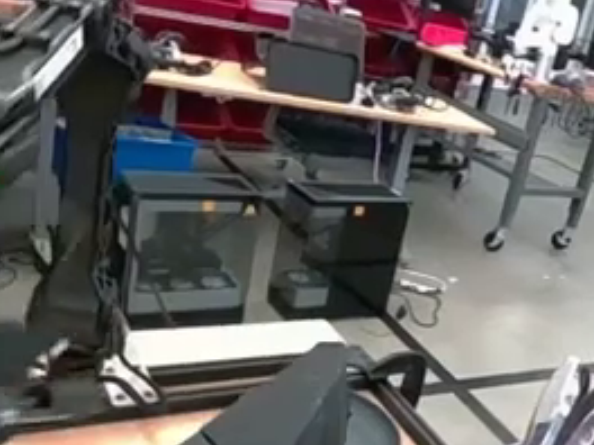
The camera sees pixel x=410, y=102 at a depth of 3.48 m.
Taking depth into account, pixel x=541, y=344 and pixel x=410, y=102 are 1.31 m apart.
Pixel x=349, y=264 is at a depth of 2.89 m.
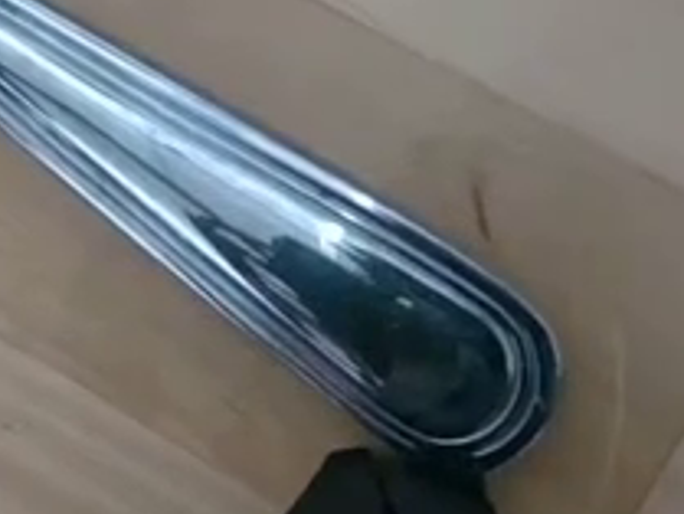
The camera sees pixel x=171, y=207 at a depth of 0.11 m.
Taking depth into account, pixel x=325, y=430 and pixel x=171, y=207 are 0.03 m apart.
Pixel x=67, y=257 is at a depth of 0.11 m.
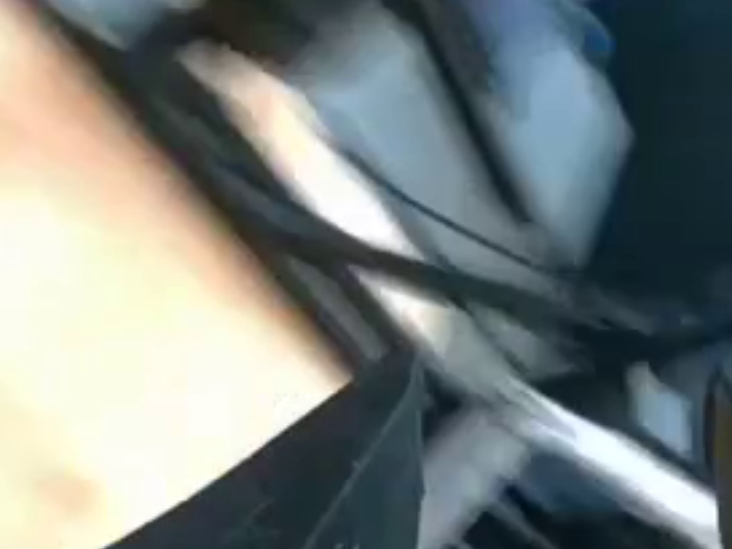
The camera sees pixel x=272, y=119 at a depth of 0.68 m.
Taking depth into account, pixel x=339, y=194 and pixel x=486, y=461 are 0.25 m apart.
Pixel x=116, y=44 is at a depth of 0.55 m.
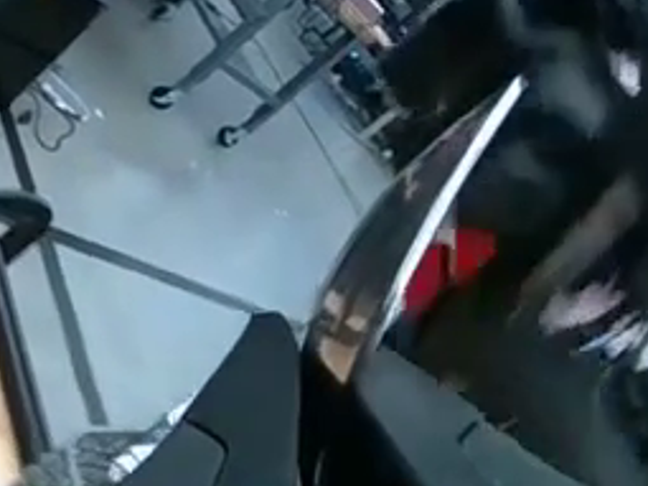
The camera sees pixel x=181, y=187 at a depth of 3.46 m.
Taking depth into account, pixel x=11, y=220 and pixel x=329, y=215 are 4.28 m apart.
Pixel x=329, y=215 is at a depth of 5.02 m.
